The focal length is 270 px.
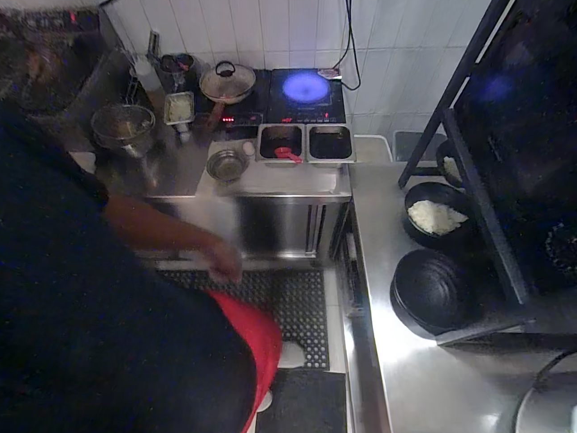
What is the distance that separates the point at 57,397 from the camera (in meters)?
0.40

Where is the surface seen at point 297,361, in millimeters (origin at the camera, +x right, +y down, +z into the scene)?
(48, 719, 1347)

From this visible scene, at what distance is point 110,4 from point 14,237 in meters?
1.07

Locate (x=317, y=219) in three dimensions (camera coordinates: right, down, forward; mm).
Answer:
(136, 13, 1264)

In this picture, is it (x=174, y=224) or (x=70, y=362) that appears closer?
(x=70, y=362)

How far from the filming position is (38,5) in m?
1.07

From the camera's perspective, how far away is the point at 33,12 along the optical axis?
3.470ft

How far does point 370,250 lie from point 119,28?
1422 mm

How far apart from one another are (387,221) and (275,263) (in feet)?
2.13

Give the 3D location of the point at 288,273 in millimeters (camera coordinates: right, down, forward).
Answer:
(2, 329, 1571)

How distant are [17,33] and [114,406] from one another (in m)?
1.45

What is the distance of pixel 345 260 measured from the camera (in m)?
1.36

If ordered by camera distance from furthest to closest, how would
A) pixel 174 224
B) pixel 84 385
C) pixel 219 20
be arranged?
pixel 219 20, pixel 174 224, pixel 84 385

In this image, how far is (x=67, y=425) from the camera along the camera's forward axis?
389 mm

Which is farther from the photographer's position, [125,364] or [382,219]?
[382,219]

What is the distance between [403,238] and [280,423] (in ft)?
3.40

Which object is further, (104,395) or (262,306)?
(262,306)

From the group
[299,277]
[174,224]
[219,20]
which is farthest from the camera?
[299,277]

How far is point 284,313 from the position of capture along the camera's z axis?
1.50 meters

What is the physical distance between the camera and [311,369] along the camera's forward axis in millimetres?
1361

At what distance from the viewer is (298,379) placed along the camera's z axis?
136.0cm

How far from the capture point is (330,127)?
0.95 meters

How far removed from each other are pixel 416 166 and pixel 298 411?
123.3 centimetres
